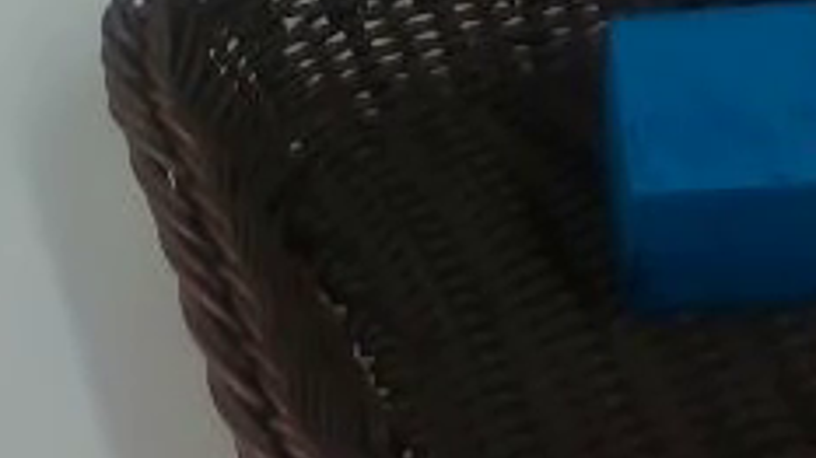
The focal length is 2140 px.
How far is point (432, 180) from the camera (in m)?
0.531
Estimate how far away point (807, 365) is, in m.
0.491
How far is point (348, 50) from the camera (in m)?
0.532
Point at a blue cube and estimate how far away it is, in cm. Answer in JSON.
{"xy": [737, 162], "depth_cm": 46.1}
